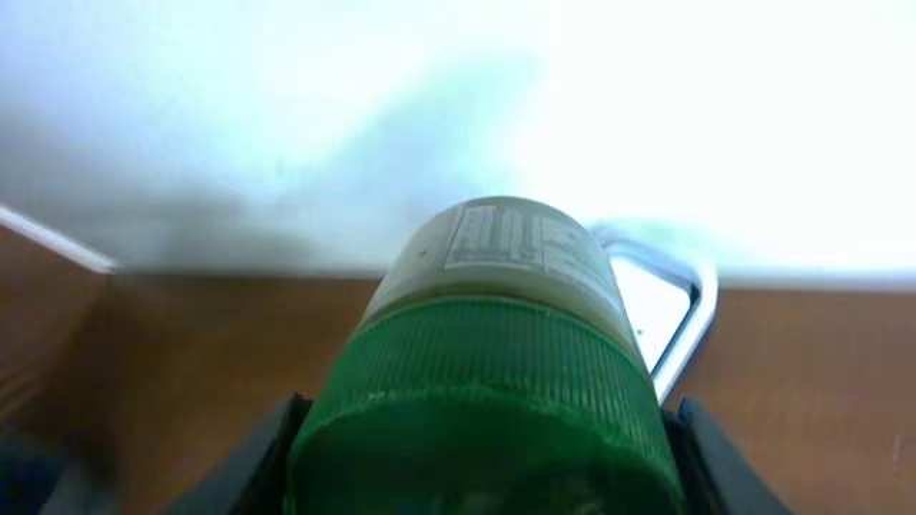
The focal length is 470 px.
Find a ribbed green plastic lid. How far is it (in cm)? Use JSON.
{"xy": [484, 414], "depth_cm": 6.3}
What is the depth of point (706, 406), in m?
0.325
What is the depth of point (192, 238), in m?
0.606
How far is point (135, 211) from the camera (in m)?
0.575
